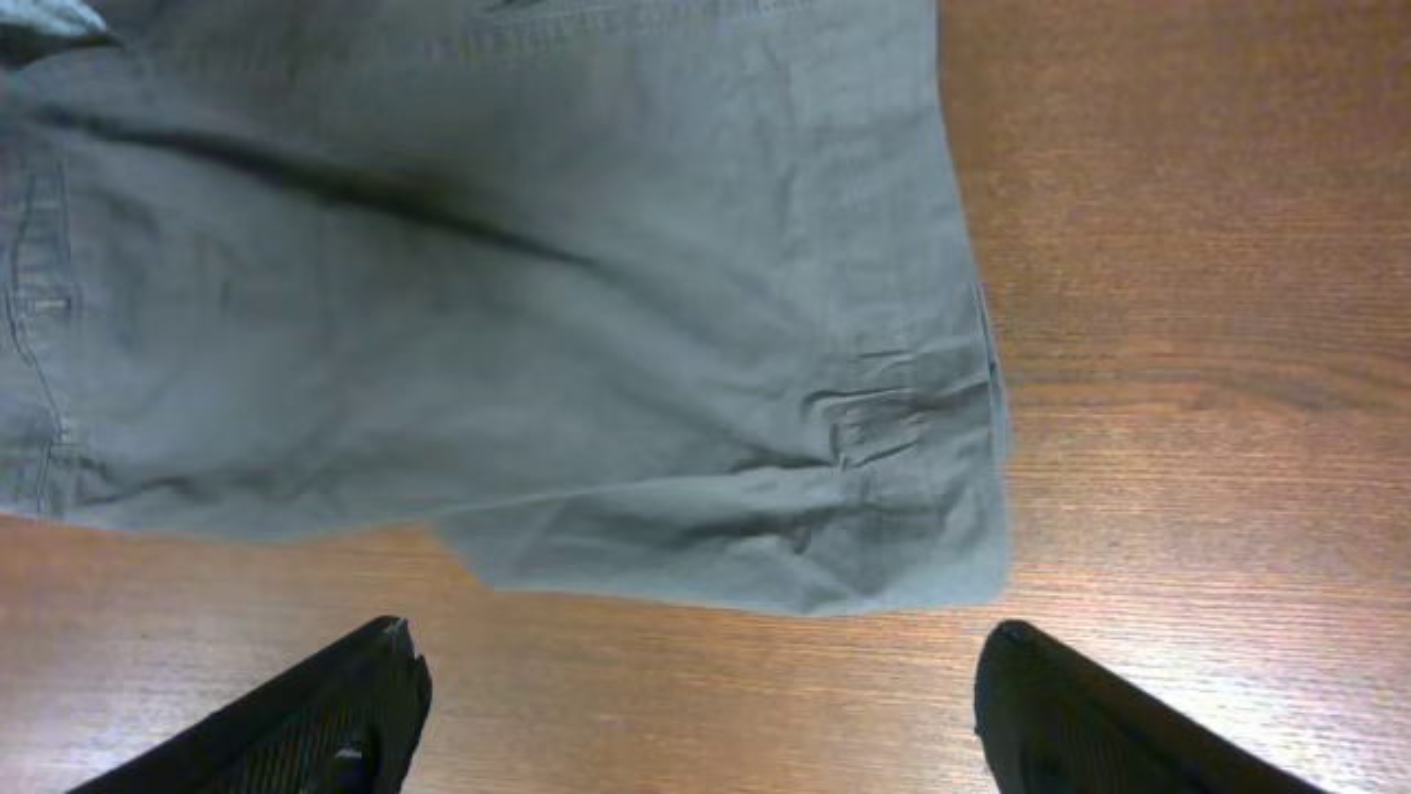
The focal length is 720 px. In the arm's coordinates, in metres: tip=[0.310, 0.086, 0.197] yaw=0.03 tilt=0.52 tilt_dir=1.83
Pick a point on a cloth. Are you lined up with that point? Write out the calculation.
Cloth: pixel (497, 272)
Where the gripper would land: (763, 515)
Gap right in the image ~ -0.116 m
Gap up in the image ~ 0.104 m
Image right, in the arm's axes = (cos(yaw), sin(yaw)) = (cos(0.03), sin(0.03)) = (1.000, 0.030)
Image up, in the arm's axes = (-sin(yaw), cos(yaw)) = (-0.030, 1.000)
Move = gap right * image right + gap up * image up = -0.116 * (1.000, 0.030) + 0.104 * (-0.030, 1.000) = (-0.119, 0.101) m
New position = tip + move = (0.310, 0.086) + (-0.119, 0.101) = (0.191, 0.187) m
Length of the move = sqrt((-0.119)**2 + 0.101**2) = 0.156 m
Lined up (within 0.02 m)? 0.156 >= 0.02, so no
